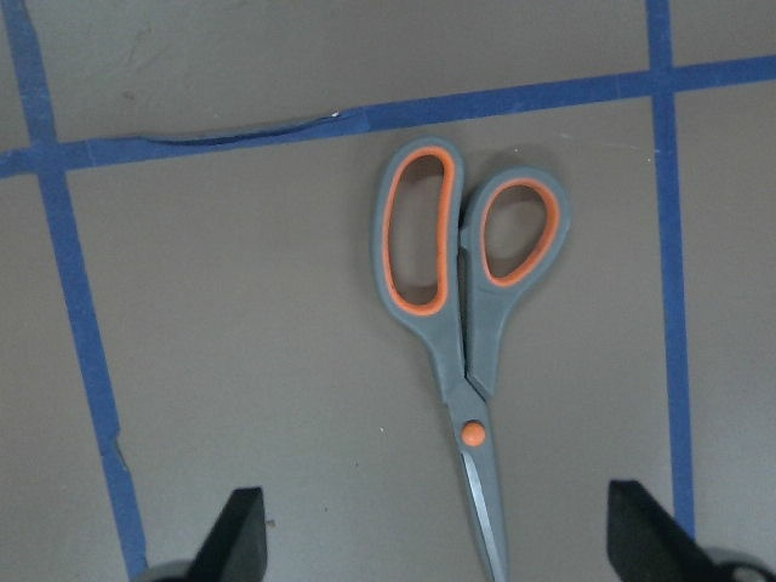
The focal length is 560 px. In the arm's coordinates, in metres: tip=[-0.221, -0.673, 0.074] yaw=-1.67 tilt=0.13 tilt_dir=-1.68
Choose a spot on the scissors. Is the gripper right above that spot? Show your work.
Scissors: at (464, 354)
Spot straight below the gripper: (396, 413)
Offset right in the picture ≈ 0.028 m
Offset up in the picture ≈ 0.024 m
Picture right, in the arm's axes = (cos(yaw), sin(yaw)) = (cos(-1.67), sin(-1.67)) = (-0.099, -0.995)
Picture up, in the arm's axes = (-sin(yaw), cos(yaw)) = (0.995, -0.099)
Move = offset right × picture right + offset up × picture up = 0.028 × (-0.099, -0.995) + 0.024 × (0.995, -0.099) = (0.021, -0.030) m
New position = tip + move = (-0.221, -0.673) + (0.021, -0.030) = (-0.200, -0.703) m
Distance to move = √(0.021² + (-0.030)²) = 0.037 m
Lined up (within 0.02 m)? 0.037 ≥ 0.02, so no
